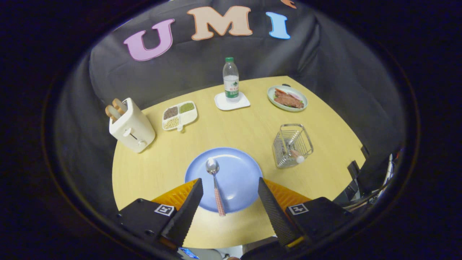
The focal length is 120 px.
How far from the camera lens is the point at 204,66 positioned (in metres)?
0.546

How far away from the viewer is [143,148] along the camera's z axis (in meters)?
0.352

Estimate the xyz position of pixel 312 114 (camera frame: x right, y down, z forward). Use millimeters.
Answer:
(372, -112, 458)

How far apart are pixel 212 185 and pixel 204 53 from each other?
691mm

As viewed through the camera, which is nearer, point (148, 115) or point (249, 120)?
point (249, 120)

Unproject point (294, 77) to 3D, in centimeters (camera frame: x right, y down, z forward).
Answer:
(49.4, -54.3, 76.4)

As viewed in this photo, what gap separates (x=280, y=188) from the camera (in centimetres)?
10.7

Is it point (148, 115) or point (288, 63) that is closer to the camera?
point (148, 115)

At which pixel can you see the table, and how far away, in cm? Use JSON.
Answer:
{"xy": [252, 126], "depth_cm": 41.9}

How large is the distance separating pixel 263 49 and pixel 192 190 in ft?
2.728

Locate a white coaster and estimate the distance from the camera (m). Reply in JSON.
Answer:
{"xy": [232, 101], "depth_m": 0.488}

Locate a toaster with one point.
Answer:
(130, 125)

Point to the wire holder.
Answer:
(291, 145)

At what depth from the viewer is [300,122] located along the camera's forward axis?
424mm

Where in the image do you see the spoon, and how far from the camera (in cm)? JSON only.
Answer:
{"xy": [215, 184], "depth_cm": 28.2}

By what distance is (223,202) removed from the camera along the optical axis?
0.255 meters

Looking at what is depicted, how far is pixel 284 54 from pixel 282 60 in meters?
0.059

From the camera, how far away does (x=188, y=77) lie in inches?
22.56

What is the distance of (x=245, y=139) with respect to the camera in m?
0.384

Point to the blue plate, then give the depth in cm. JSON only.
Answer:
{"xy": [240, 173], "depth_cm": 30.5}

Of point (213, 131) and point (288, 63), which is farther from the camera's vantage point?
point (288, 63)

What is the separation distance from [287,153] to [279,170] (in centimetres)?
9.7

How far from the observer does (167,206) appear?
0.213ft
